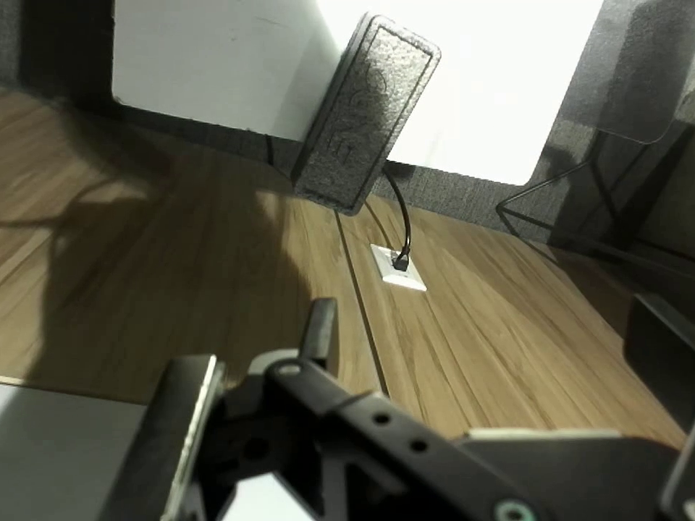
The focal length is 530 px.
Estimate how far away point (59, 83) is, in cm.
114.7
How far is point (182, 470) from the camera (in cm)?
8.5
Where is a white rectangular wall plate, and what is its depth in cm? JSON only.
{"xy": [407, 279], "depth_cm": 92.9}
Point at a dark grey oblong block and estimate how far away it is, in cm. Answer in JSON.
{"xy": [388, 64], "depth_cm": 34.8}
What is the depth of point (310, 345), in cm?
12.6
